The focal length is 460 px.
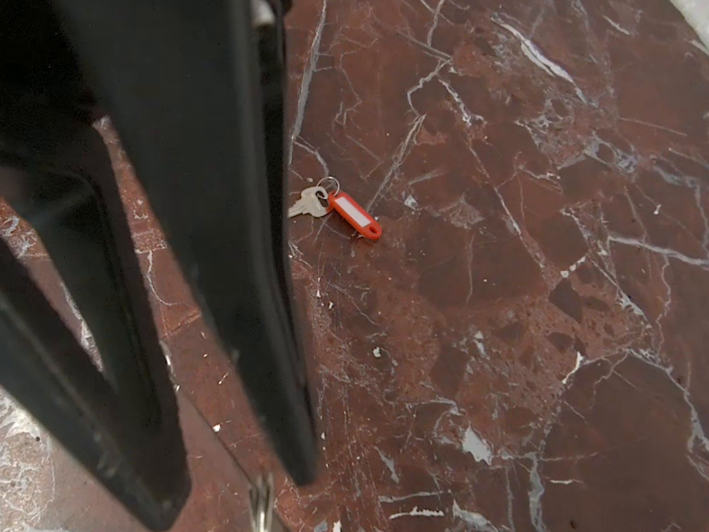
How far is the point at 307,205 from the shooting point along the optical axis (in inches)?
14.06

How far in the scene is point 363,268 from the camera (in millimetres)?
343

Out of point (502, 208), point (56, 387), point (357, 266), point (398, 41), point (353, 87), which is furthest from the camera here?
point (398, 41)

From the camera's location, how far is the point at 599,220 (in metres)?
0.420

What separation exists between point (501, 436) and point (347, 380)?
99 mm

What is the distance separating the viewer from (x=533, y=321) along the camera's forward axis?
1.170 feet

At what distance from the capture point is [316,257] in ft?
1.105

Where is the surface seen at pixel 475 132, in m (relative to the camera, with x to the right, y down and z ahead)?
(0.097, -0.105, 0.439)

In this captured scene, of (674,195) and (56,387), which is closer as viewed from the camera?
(56,387)

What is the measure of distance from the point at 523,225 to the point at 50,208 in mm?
364

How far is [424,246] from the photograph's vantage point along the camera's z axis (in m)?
0.365

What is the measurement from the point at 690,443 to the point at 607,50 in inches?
14.22

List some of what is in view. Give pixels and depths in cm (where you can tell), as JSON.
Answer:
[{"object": "red-tagged key", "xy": [343, 208], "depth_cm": 35.4}, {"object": "keyring", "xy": [262, 524]}]

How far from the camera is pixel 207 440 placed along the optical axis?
10.09 inches

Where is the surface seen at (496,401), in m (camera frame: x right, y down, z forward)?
(0.087, 0.082, 0.319)

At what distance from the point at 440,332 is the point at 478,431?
6.3 centimetres

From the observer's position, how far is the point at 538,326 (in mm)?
356

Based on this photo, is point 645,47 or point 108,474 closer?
point 108,474
